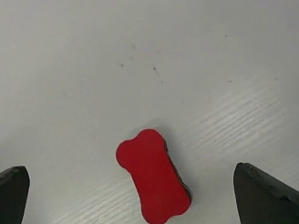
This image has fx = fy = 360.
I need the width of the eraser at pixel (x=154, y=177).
3.5 cm
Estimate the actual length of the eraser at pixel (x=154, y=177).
6.9 cm
